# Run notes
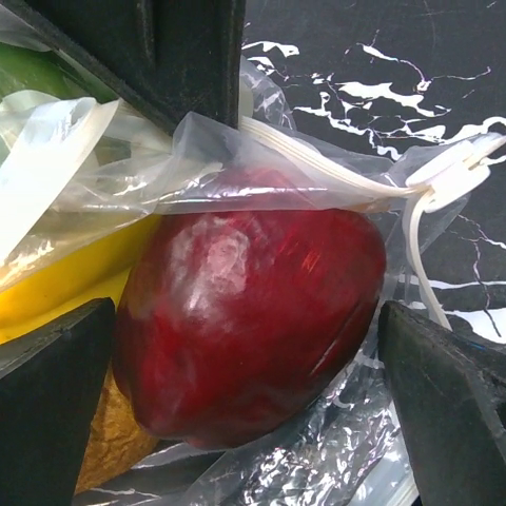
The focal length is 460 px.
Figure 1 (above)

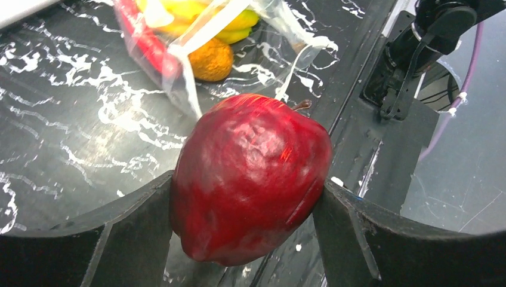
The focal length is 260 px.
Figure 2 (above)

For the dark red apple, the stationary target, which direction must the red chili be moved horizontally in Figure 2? Right.
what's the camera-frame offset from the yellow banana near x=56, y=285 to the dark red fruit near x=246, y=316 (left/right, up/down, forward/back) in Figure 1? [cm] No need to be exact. 5 cm right, 1 cm down, 2 cm back.
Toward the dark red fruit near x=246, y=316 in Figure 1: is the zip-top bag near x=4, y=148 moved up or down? Down.
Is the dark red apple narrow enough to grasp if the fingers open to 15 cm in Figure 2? Yes.
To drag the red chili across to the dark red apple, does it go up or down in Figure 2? Down.
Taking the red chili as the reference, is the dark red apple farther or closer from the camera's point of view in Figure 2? Closer.
